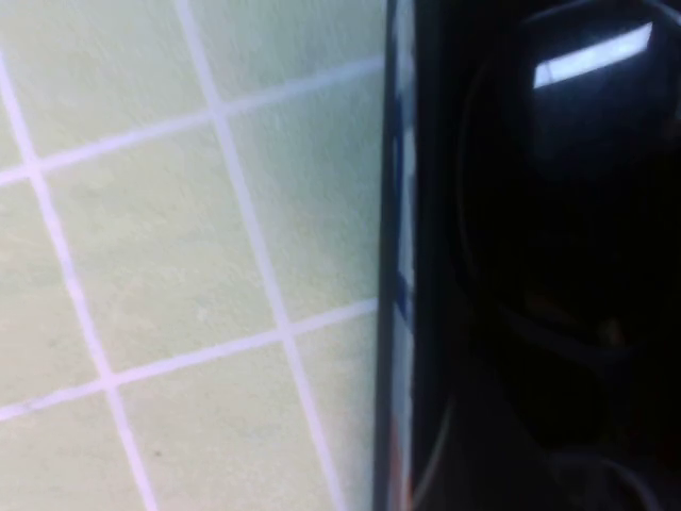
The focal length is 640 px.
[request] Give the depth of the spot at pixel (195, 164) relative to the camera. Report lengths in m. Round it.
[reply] 0.13 m
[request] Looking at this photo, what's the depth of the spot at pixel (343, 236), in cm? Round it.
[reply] 14 cm
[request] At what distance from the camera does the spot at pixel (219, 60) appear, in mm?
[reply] 132 mm
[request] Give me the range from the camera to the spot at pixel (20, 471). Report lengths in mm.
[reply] 142 mm
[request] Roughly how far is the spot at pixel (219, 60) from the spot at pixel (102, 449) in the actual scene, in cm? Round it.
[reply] 9 cm
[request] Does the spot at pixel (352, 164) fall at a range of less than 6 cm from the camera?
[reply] no
